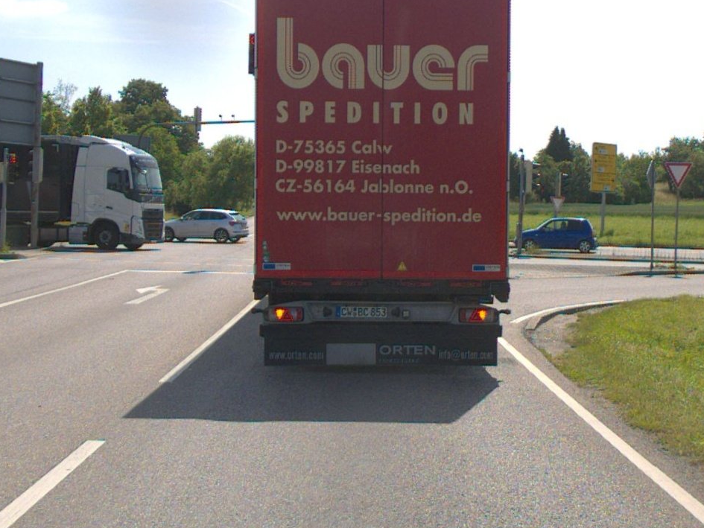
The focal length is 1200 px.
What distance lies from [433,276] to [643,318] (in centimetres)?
962

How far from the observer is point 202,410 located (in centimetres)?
974

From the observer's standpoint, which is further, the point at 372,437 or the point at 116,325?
the point at 116,325

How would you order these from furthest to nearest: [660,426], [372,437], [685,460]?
[660,426] → [372,437] → [685,460]

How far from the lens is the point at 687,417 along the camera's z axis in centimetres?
922

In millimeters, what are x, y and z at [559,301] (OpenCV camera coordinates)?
(3960, 698, 22944)

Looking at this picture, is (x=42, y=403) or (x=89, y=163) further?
(x=89, y=163)

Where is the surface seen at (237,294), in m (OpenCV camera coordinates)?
(-2.23, 0.56, 23.57)

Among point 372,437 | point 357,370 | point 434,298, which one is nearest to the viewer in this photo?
point 372,437

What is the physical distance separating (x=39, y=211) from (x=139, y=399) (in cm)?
3604

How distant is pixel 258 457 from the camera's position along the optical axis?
25.7ft

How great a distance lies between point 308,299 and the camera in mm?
12399

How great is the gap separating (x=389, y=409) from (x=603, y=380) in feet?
9.50

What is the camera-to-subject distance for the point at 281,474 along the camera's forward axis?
24.2 ft

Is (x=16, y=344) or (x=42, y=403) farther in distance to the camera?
(x=16, y=344)

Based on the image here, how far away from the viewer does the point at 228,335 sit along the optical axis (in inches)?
622

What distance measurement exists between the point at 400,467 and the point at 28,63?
37.8 m

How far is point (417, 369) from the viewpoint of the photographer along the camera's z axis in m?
12.4

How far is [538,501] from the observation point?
6749mm

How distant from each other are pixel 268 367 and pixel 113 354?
2.24 metres

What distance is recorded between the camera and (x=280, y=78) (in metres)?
11.8

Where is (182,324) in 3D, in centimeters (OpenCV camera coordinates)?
(-239, 81, 1707)

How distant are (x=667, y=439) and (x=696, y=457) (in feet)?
2.24
